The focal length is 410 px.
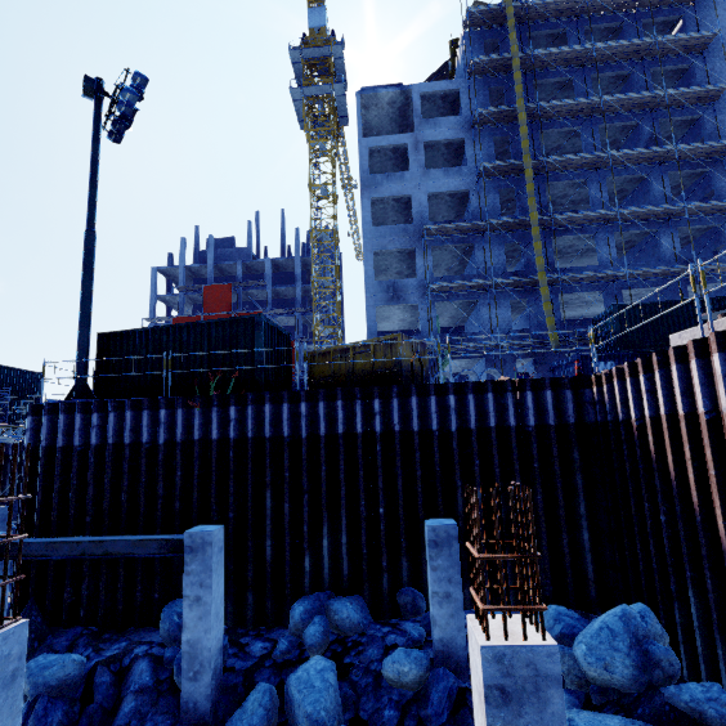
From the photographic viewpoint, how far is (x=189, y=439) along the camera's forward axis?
11341 mm

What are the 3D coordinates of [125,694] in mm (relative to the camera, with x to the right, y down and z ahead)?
(-5025, 7019, 8280)

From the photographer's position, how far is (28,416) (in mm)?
11635

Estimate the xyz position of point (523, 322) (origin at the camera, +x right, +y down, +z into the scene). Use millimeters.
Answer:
(12456, -3054, 32532)

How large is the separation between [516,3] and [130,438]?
37.1m

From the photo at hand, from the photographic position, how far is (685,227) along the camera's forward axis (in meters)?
27.9

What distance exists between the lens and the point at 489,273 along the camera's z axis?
28133 millimetres

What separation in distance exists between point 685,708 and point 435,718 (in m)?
3.78

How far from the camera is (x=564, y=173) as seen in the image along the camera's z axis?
28941mm

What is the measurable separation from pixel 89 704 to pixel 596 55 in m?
41.8

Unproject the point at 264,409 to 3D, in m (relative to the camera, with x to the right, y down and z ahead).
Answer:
(-2.73, 1.33, 11.26)

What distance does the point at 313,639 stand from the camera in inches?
343

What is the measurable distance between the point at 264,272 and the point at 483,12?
3861 centimetres

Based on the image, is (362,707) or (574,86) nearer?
(362,707)

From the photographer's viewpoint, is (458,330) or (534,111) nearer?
(534,111)

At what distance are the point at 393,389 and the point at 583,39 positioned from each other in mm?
31944

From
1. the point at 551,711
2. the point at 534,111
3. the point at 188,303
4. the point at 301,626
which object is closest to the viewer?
the point at 551,711

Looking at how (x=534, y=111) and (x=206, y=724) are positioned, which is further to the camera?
(x=534, y=111)

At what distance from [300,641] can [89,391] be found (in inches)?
376

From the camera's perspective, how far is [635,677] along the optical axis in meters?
6.21

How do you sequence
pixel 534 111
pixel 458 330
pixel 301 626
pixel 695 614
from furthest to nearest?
pixel 458 330 > pixel 534 111 > pixel 301 626 > pixel 695 614

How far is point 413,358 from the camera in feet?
38.0

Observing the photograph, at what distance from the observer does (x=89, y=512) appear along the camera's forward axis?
1098 centimetres
